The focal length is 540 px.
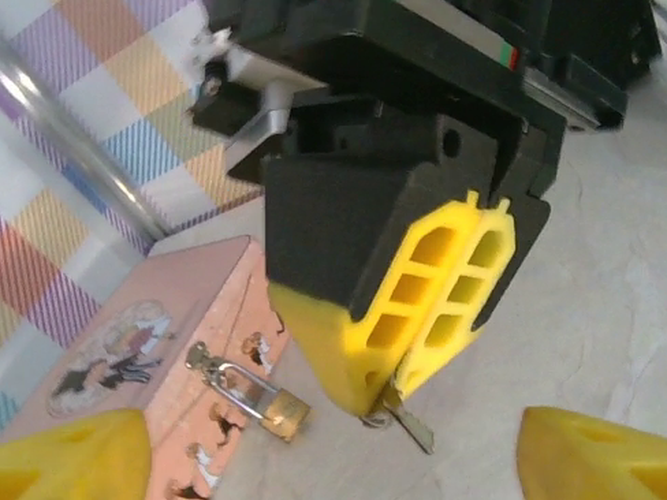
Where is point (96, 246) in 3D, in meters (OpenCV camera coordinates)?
(-0.352, -0.005, 0.791)

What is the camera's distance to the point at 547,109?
122 millimetres

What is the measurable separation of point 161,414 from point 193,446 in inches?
1.43

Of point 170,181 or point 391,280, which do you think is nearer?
point 391,280

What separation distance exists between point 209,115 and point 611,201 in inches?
12.48

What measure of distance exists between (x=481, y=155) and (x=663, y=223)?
0.298 meters

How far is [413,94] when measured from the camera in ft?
0.378

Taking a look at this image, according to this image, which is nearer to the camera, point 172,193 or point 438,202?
point 438,202

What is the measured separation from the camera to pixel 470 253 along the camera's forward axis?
126 millimetres

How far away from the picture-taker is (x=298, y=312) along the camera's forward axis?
13.2 centimetres

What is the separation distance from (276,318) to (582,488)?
1.308 feet

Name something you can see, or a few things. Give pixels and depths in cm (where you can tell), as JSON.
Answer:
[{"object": "pink tin", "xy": [125, 365], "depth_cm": 41.1}, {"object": "key", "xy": [412, 424]}, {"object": "padlock", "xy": [271, 403], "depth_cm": 38.3}]

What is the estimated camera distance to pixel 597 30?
0.444 meters

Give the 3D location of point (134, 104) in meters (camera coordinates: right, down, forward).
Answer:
(-0.286, -0.209, 0.760)

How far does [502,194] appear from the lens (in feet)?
0.404

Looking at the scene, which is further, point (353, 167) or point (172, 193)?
point (172, 193)

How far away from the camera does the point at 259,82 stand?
0.186 m

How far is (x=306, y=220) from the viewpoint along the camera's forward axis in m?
0.131
